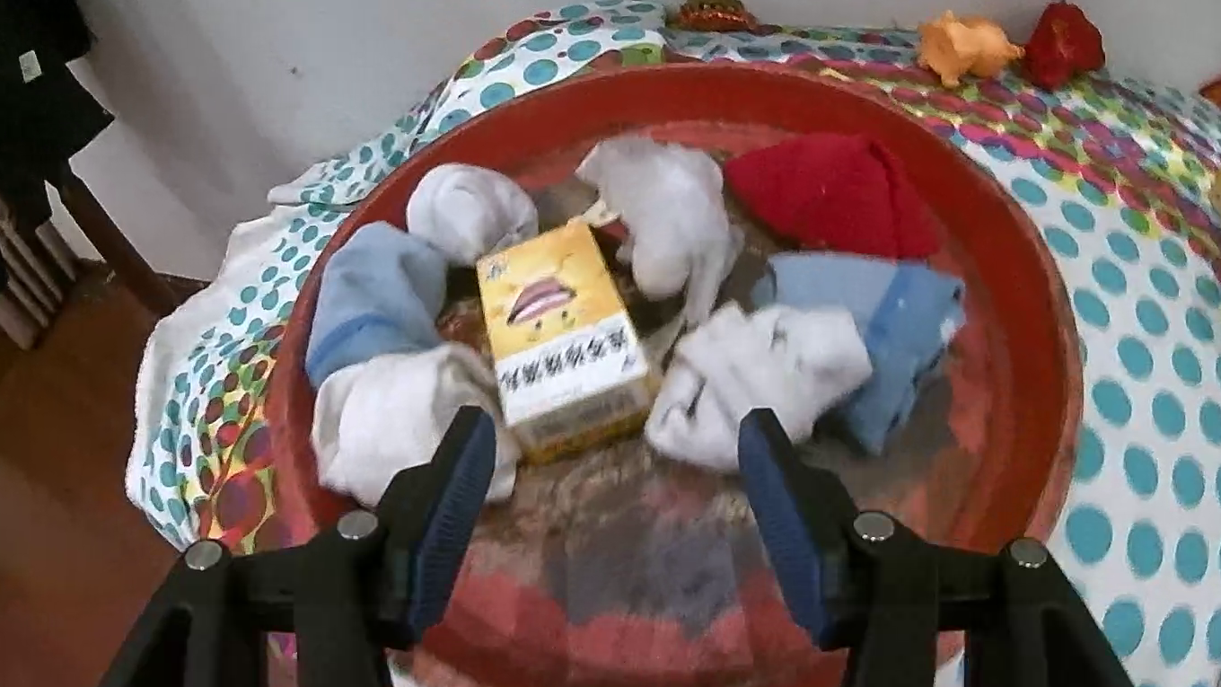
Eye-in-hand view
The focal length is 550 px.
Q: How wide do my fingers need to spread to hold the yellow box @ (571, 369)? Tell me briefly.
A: The real-world width of the yellow box @ (571, 369) is close to 0.049 metres.
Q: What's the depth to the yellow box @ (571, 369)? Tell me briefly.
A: From the viewpoint of this photo, the yellow box @ (571, 369) is 0.178 metres away.
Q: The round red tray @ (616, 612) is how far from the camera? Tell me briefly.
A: Seen from the camera, the round red tray @ (616, 612) lies at a depth of 0.152 metres.
